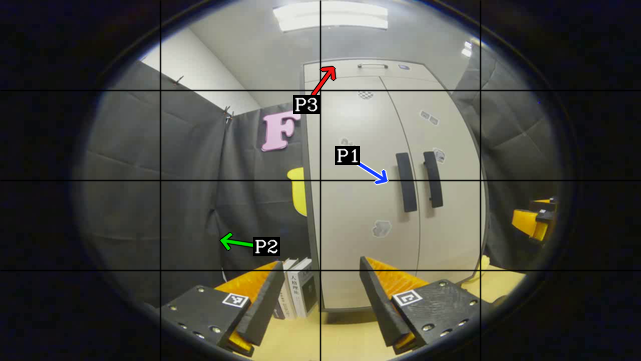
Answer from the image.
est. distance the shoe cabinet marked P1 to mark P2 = 101.4 cm.
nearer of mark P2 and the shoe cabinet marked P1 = The shoe cabinet marked P1.
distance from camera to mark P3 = 44.8 cm.
